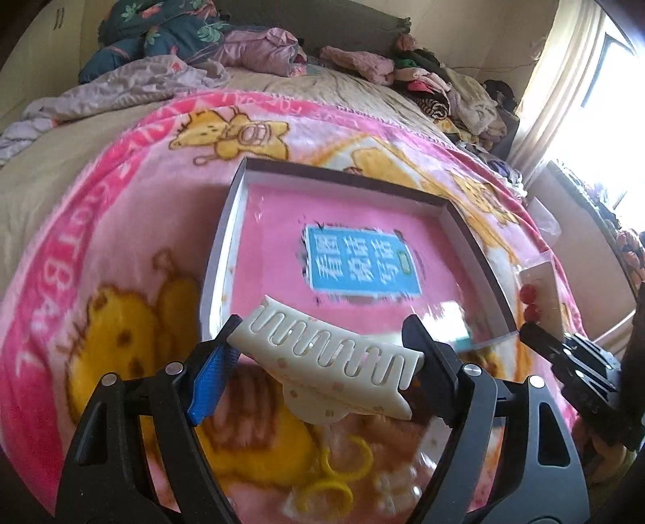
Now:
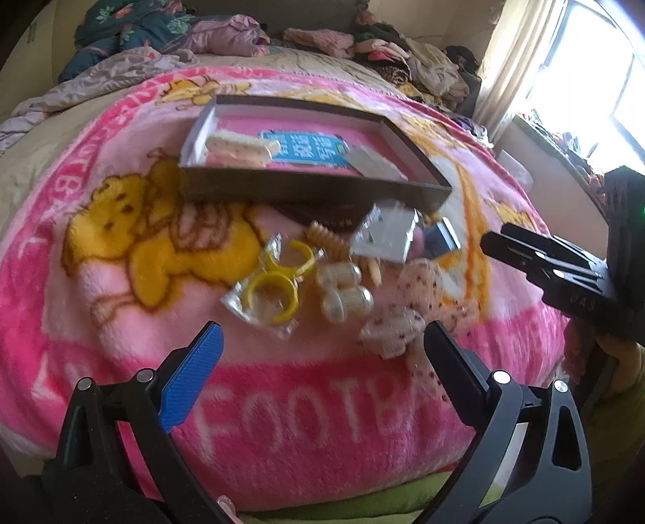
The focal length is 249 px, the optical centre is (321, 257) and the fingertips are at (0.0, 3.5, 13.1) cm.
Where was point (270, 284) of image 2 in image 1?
[326, 490]
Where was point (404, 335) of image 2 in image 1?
out of view
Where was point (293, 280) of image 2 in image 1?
[350, 486]
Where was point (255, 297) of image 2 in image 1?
[311, 502]
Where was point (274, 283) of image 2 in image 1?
[330, 489]
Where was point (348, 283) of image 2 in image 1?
[403, 490]
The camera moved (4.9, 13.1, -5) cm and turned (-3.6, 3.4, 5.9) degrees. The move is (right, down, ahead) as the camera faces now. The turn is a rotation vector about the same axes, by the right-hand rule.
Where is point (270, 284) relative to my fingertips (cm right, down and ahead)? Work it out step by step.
Same point in image 1: (326, 490)
Lens distortion: too large to triangulate
Depth by eye ≈ 17.2 cm
Right of the camera = (x − centre x) × depth ÷ focal length = (270 − 321) × 17.2 ÷ 249 = -3.5 cm
Down from the camera = (y − centre y) × depth ÷ focal length = (284 − 257) × 17.2 ÷ 249 = 1.9 cm
From the fingertips = (right, down, depth) − fingertips = (-3.5, 1.9, 17.2) − (0.0, 3.5, 13.1) = (-3.5, -1.6, 4.1) cm
Between the fingers? no
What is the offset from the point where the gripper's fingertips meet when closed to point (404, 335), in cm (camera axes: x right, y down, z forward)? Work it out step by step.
Same point in image 1: out of view, so can't triangulate
Depth by eye ≈ 15.0 cm
Right of the camera ≈ 5.4 cm
Down from the camera ≈ 5.1 cm
From the fingertips = (right, down, depth) − fingertips = (5.4, 5.1, 15.0) − (0.0, 3.5, 13.1) = (5.4, 1.6, 1.9) cm
Between the fingers? no
